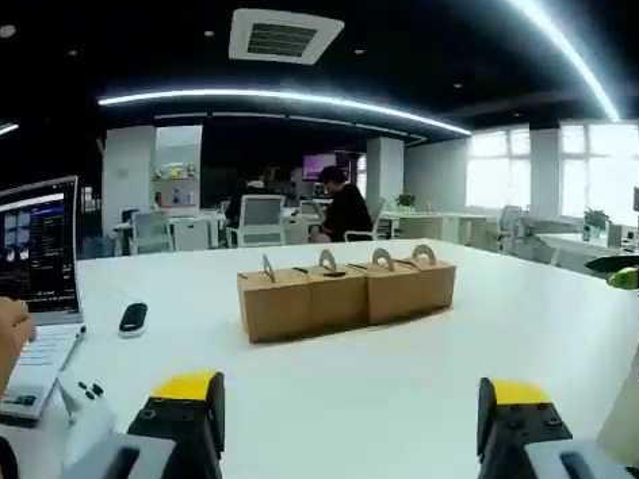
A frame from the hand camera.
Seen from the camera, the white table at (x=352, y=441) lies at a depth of 20.3 centimetres.
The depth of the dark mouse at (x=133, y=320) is 39.6 centimetres.
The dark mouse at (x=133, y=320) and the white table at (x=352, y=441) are 39.7 centimetres apart.
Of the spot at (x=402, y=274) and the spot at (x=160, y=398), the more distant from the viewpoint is the spot at (x=402, y=274).
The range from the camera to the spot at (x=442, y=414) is 22.5 centimetres.
